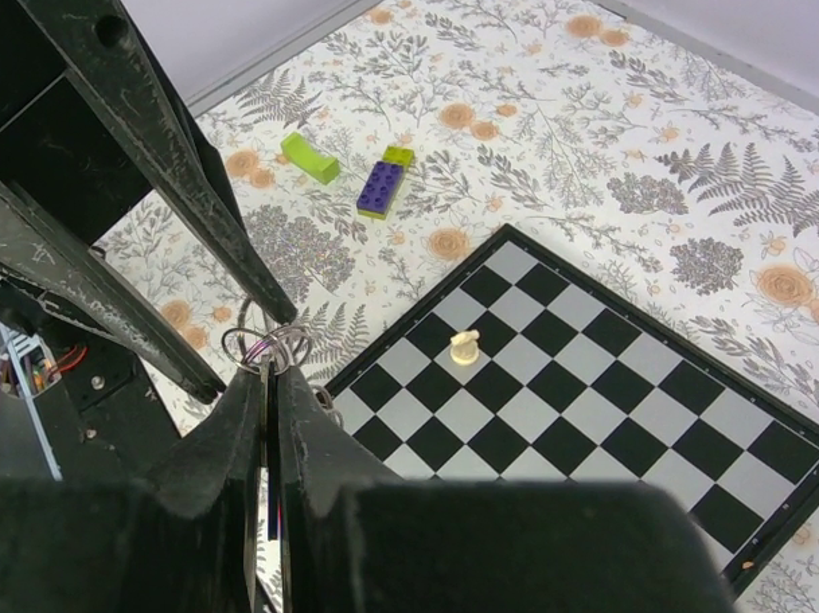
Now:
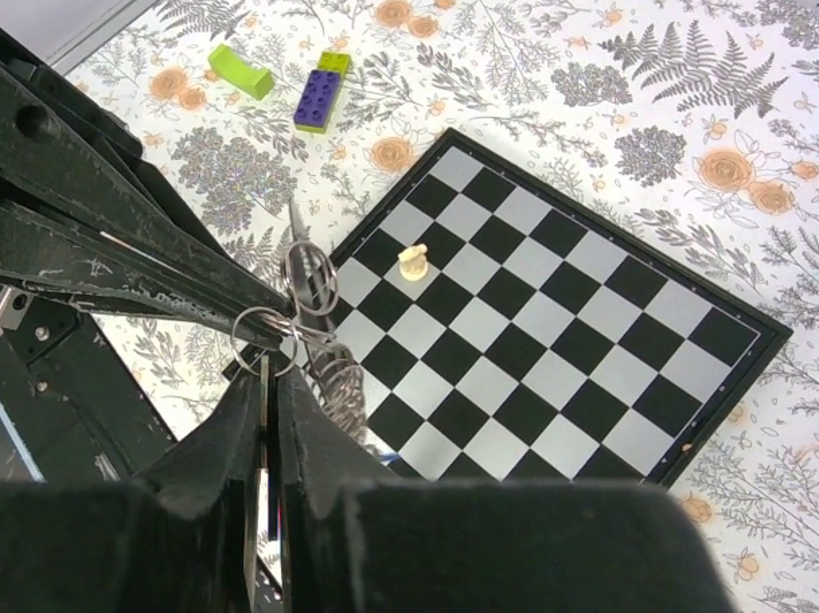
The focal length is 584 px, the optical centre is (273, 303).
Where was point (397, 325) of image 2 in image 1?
[444, 408]
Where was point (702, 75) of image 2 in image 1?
[759, 194]
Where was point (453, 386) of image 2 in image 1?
[499, 474]
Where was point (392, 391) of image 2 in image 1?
[435, 473]
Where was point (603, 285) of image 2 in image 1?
[656, 387]
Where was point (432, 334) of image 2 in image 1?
[479, 419]
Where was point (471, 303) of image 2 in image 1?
[520, 392]
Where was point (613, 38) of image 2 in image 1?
[670, 153]
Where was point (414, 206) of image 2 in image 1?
[468, 294]
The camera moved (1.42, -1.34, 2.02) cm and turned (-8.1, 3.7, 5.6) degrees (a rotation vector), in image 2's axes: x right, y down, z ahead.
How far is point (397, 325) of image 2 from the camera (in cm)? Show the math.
Match in image 1: (444, 408)
Lens distortion: small
With the camera's turn undone = (444, 408) rotated by (8.1, -3.7, -5.6) degrees = (407, 309)
Disparity in y = 309 - 325 = -16 px
Pixels from centre = 309 - 303 = 6 px
Depth = (focal length * move down - pixels from centre * move ahead) / disparity = (584 * (-1.34) - 6 * 2.02) / (-16) = (-782.56 - 12.12) / (-16) = -794.68 / (-16) = 49.7 cm
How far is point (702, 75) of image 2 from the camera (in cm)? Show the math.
Match in image 1: (759, 194)
Lens distortion: too large to triangulate
Estimated depth: about 53.2 cm
